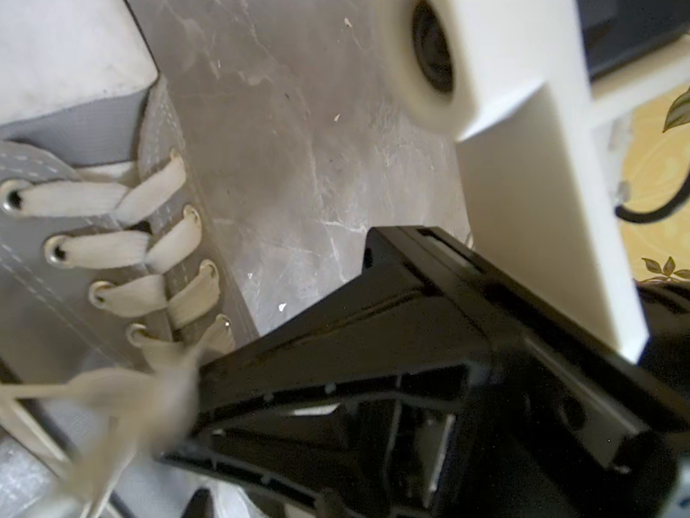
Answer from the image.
Q: Please report the distance between the lens and the shoe seen at 14,218.
[A] 8.8 cm
[B] 13.0 cm
[C] 5.9 cm
A: A
Q: Compare the depth of pixel 306,63 and pixel 166,171. Which is farther?
[A] pixel 166,171
[B] pixel 306,63
A: B
Q: Which is the closer of the two, pixel 542,68 or pixel 535,293?
[A] pixel 542,68
[B] pixel 535,293
A: A
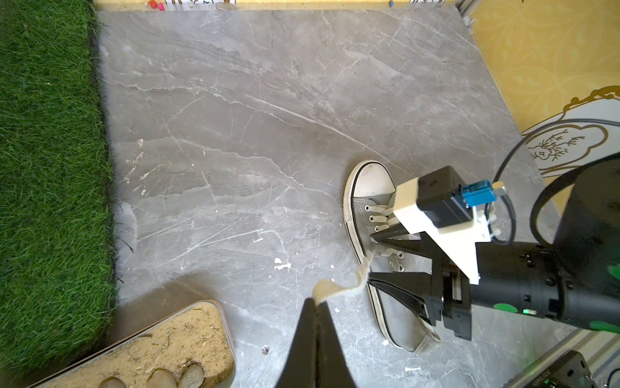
Q: Please report the distance between the lens and the grey canvas low-top sneaker seen at 368,177.
[A] 21.8 cm
[B] 33.0 cm
[C] 75.3 cm
[D] 49.8 cm
A: B
Q: Compare the depth of pixel 391,22 and pixel 286,269. Which is farther?
[A] pixel 286,269
[B] pixel 391,22
A: B
Q: Which is the closer of the two, pixel 391,352 or pixel 459,199?
[A] pixel 459,199
[B] pixel 391,352
A: A
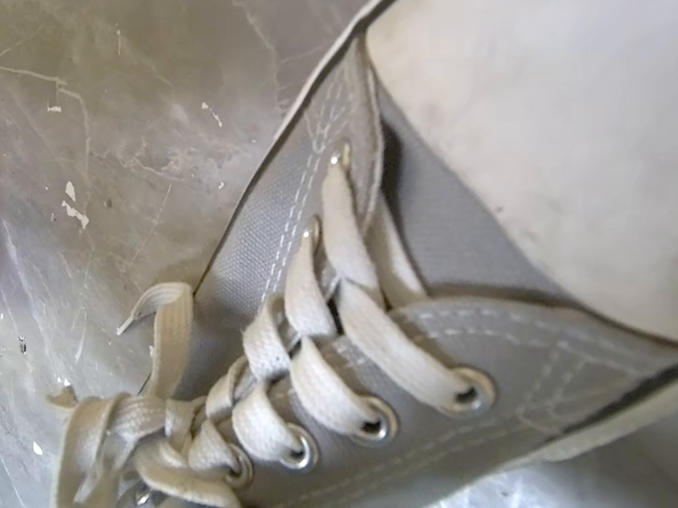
Q: Please report the distance between the lens and the sneaker seen at 480,257.
[A] 7.9 cm
[B] 4.2 cm
A: A
Q: Which is the closer of the two, pixel 662,488 or pixel 44,24?
[A] pixel 44,24
[B] pixel 662,488
A: B
